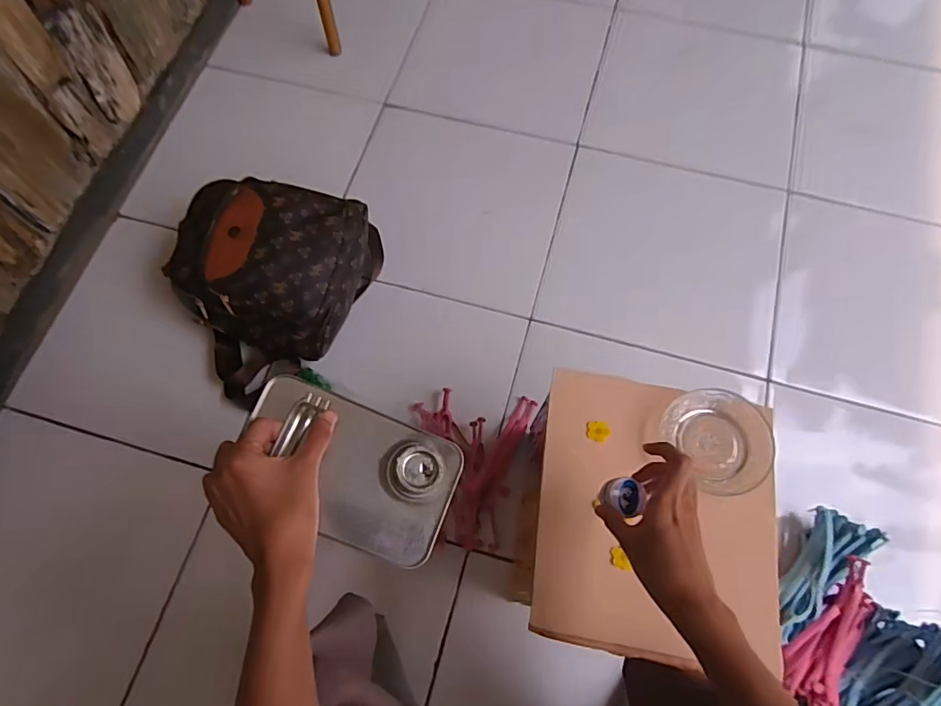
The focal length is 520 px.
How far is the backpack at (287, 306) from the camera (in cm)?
80.5
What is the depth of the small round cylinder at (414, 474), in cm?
40.8
